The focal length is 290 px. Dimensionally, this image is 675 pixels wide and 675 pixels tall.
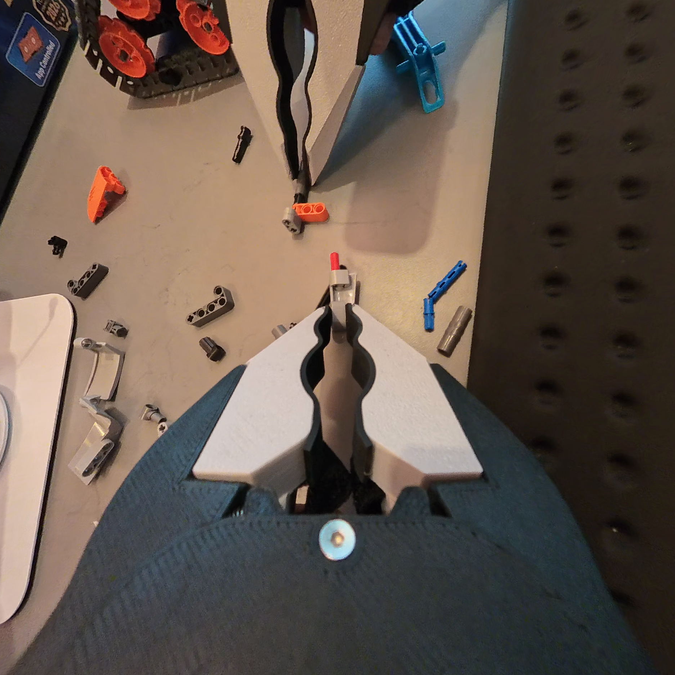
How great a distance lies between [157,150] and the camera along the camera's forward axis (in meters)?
0.236

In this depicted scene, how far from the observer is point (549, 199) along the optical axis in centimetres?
12.4

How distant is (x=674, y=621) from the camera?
0.291 feet

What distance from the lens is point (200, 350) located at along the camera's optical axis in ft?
0.612

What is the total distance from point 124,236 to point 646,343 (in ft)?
1.033

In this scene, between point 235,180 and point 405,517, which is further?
point 235,180

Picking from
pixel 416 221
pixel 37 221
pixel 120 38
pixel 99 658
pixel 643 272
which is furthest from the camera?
pixel 37 221

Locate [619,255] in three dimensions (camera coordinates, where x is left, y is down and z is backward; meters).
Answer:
(-0.110, -0.032, -0.112)

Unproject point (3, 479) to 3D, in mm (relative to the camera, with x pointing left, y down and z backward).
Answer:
(241, 102, -210)

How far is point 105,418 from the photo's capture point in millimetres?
183

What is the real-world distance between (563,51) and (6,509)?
426 millimetres

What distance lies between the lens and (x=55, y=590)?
18.2 centimetres

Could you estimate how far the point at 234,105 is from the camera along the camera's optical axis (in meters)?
0.220

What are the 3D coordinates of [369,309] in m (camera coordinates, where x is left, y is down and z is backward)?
(-0.017, -0.015, -0.160)

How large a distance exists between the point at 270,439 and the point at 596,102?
0.618 feet

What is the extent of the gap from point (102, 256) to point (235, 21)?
0.188 m

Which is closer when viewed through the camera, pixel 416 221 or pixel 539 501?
pixel 539 501

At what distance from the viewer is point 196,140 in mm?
225

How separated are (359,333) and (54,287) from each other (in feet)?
0.907

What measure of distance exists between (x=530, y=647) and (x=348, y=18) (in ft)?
0.628

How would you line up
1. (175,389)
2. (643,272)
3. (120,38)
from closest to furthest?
1. (643,272)
2. (175,389)
3. (120,38)

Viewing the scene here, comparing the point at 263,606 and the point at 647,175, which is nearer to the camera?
the point at 263,606

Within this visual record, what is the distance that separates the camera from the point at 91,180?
253 millimetres
